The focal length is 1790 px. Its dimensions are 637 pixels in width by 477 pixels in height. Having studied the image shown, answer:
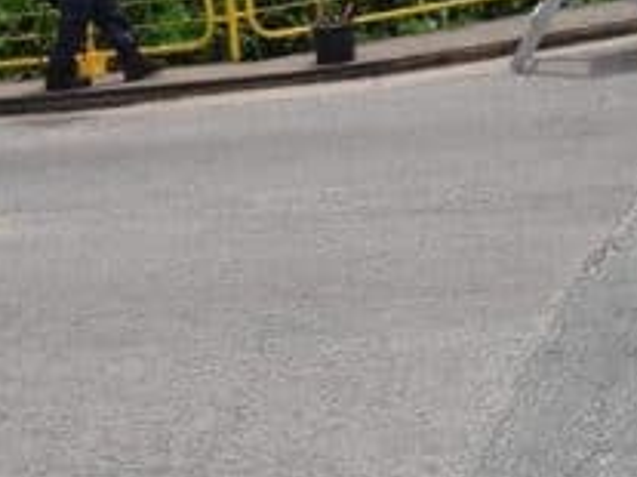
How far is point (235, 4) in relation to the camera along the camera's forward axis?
48.5 ft

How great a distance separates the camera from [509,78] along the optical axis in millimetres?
12563

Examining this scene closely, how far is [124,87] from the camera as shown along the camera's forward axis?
45.5 ft

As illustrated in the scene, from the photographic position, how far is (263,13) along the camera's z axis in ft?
50.1

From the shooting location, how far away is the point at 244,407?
6.06 m

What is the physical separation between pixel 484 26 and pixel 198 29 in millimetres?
2377

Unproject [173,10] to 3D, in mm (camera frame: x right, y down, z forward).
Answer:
(-1234, -1961, 15370)

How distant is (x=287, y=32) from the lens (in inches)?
576

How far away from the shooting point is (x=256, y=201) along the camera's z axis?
30.8 feet

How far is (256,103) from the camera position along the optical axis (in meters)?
13.0

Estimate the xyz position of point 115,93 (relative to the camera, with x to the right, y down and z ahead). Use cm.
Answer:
(-157, -112, 1383)

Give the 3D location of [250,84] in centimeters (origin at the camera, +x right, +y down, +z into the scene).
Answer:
(-51, -117, 1373)

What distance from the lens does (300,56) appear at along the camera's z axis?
14601 mm
